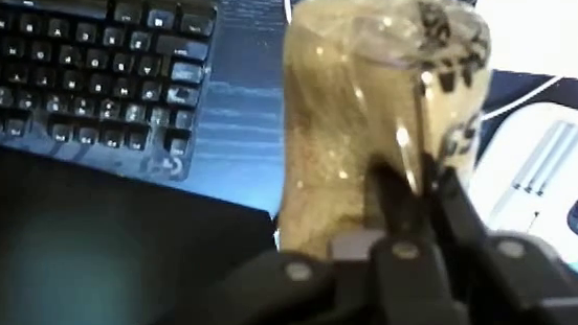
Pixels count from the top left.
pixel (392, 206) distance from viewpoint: 15.0 cm
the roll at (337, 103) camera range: 16.2 cm
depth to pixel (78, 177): 54.4 cm
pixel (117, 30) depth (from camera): 54.1 cm
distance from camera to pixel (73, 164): 56.4 cm
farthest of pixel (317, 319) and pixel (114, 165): pixel (114, 165)
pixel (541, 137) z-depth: 68.2 cm
